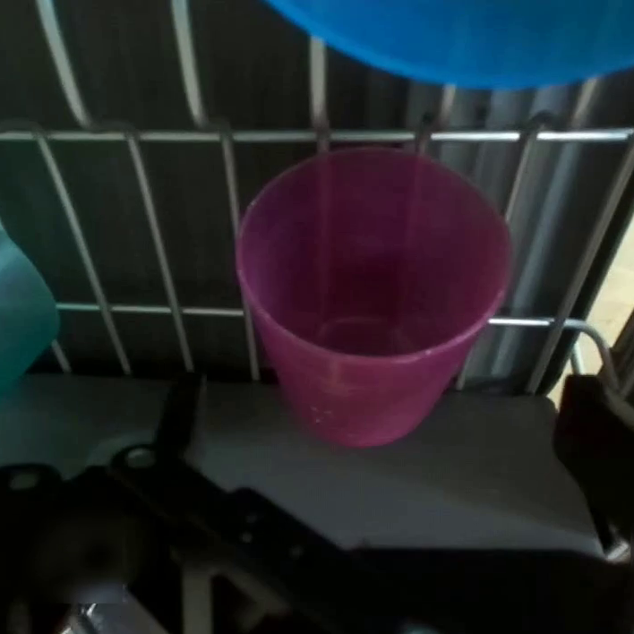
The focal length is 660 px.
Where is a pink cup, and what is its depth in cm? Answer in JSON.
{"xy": [375, 300], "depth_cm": 25.0}
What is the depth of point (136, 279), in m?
0.272
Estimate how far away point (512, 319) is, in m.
0.261
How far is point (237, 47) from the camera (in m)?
0.196
